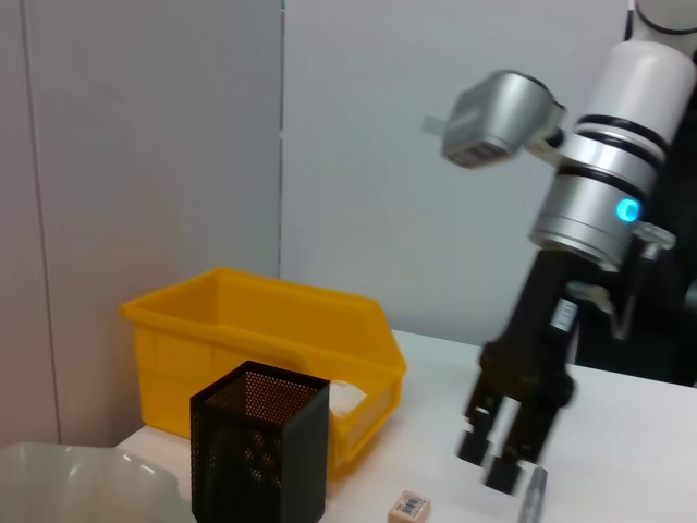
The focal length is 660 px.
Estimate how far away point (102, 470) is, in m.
0.472
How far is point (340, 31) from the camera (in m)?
0.822
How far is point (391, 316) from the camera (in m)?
0.910
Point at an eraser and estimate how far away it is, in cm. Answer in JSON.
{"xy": [408, 505], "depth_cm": 49.8}
